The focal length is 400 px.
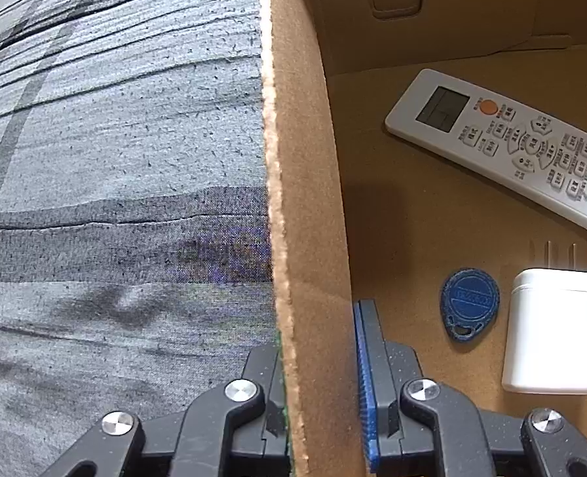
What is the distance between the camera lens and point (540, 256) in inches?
6.49

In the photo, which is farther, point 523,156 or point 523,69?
point 523,69

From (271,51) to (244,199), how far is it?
12.1 cm

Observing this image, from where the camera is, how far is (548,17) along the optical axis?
0.174 meters

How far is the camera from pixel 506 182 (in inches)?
6.50

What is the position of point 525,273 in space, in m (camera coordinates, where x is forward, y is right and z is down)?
(0.145, 0.093, 0.016)

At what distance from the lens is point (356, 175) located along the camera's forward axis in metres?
0.199

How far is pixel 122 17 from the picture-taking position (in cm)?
32.1

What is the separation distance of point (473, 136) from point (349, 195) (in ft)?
0.222

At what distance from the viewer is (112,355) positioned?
19.3 centimetres

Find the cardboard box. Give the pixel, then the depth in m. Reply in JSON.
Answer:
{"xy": [307, 214], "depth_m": 0.094}

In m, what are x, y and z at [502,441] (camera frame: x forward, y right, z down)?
(0.066, 0.041, 0.042)

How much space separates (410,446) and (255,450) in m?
0.030

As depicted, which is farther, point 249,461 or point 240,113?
point 240,113

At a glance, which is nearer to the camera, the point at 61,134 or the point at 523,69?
the point at 523,69

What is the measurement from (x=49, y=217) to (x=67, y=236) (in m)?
0.029

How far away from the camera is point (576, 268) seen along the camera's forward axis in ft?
0.517

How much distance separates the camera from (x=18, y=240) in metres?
0.238
